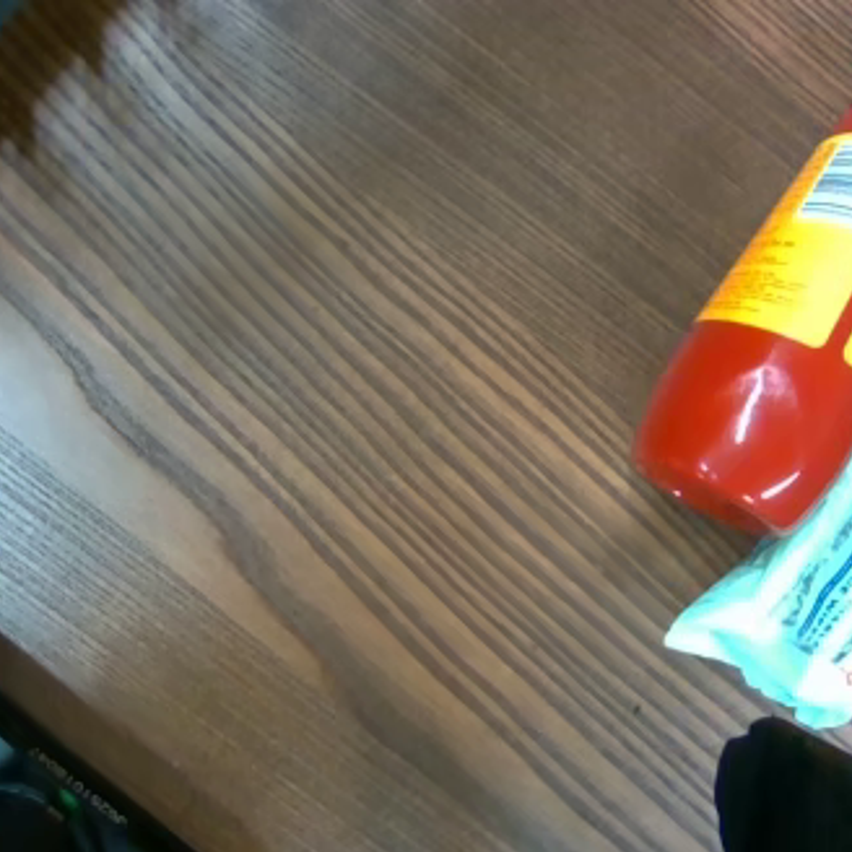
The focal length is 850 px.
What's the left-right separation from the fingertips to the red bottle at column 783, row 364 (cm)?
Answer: 13.2 cm right
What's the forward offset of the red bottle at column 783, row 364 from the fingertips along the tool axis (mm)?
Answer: about 164 mm
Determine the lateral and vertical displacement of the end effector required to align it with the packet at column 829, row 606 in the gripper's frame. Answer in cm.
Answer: 16.7 cm right and 9.3 cm down
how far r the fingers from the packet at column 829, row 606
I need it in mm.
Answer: about 252 mm
